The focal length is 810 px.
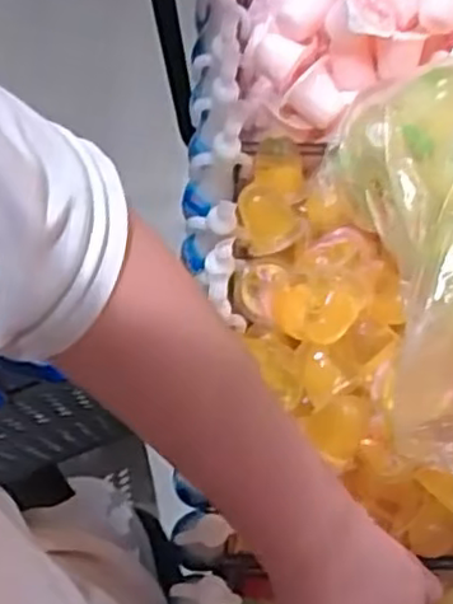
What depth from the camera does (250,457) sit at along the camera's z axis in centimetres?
40.8

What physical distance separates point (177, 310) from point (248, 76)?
34.7cm

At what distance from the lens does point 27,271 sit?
340mm

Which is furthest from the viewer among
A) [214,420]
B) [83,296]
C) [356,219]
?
[356,219]

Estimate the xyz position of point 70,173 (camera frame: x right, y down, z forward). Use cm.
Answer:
(-6.3, -5.2, 34.8)

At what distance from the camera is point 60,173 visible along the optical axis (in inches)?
13.53

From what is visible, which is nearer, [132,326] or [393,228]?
[132,326]

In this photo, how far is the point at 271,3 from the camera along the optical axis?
65.9 cm

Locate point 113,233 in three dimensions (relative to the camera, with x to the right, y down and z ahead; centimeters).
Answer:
(-4.7, -2.8, 35.4)

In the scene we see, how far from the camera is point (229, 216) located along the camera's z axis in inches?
22.20

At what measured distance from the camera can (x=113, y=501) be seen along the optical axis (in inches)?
22.22

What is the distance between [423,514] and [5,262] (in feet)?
1.088

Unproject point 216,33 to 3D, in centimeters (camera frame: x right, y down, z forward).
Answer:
(-0.5, -19.5, 61.8)

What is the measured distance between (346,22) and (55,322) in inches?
12.65

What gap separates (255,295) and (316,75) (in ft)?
0.533

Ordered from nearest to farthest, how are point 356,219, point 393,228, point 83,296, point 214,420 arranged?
point 83,296, point 214,420, point 393,228, point 356,219

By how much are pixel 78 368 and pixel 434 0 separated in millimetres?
384

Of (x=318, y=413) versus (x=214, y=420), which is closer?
(x=214, y=420)

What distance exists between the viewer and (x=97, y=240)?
1.146 ft

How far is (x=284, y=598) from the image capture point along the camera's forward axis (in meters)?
0.437

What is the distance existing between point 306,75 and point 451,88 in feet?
0.469

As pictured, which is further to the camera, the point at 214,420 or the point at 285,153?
the point at 285,153

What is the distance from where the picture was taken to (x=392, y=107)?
481 millimetres
